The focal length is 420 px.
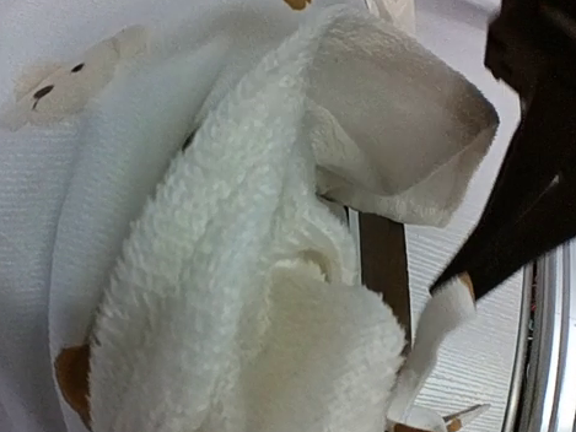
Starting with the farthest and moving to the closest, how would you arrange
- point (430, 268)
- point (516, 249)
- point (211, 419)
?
point (430, 268) → point (516, 249) → point (211, 419)

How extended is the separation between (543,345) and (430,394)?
11.5 cm

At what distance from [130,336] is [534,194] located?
0.104 m

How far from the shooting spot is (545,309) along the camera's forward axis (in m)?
0.311

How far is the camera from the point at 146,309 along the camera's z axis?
0.195ft

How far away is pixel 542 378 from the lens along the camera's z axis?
285mm

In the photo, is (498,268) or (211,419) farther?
(498,268)

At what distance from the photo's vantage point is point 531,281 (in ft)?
1.066

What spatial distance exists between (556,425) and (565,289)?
0.389 feet

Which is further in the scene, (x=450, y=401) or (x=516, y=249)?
(x=450, y=401)

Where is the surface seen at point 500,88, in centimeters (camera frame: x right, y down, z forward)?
(24.4, -14.3, 42.2)

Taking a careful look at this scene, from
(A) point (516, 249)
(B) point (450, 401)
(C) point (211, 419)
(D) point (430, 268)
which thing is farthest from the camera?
(D) point (430, 268)

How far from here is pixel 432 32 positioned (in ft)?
1.462

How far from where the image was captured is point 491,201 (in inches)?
4.33

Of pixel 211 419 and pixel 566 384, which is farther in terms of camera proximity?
pixel 566 384

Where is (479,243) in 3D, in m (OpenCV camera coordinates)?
(0.055, 0.008, 0.112)

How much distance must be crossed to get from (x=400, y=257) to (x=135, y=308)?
16.9cm

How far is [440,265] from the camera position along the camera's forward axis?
319 millimetres

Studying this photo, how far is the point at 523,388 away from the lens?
0.285m

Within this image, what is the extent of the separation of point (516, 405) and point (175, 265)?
1.086 ft

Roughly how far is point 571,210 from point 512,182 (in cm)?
1.9

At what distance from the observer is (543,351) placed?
29.5 cm

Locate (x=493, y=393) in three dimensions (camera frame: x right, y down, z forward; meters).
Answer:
(0.164, 0.136, 0.282)
